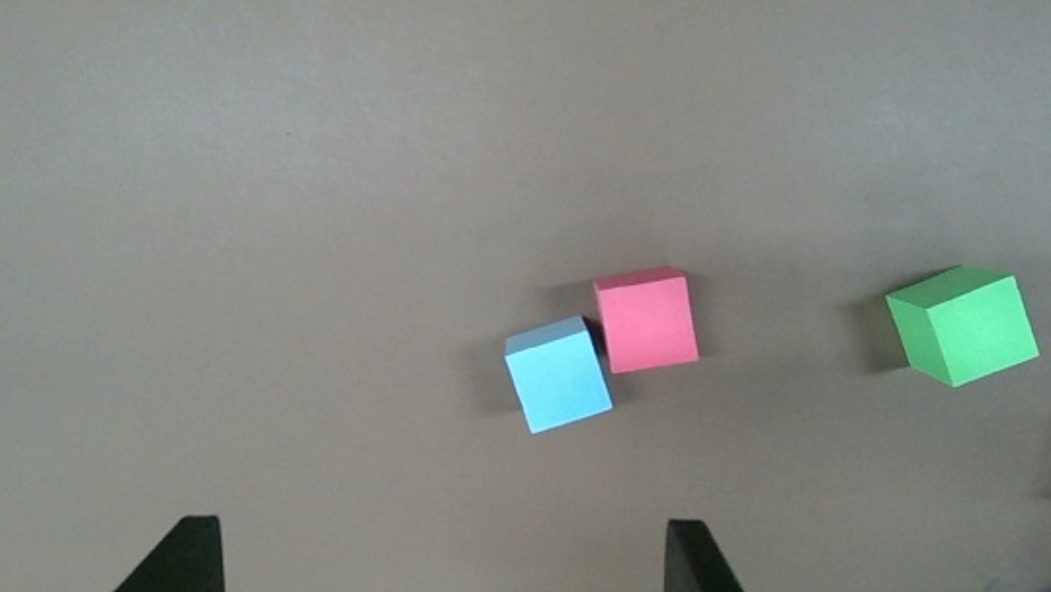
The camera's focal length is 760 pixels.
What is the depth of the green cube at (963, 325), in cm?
54.3
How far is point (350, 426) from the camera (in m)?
0.600
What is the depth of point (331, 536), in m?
0.613
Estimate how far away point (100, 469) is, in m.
0.613
